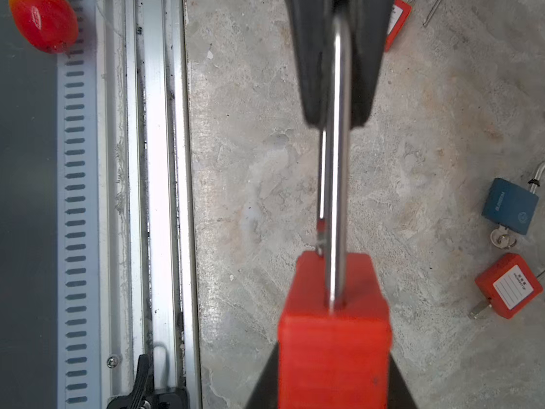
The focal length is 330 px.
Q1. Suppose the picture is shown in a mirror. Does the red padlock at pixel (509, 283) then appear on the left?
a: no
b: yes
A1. b

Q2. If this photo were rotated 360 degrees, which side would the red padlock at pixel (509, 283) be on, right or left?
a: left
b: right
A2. b

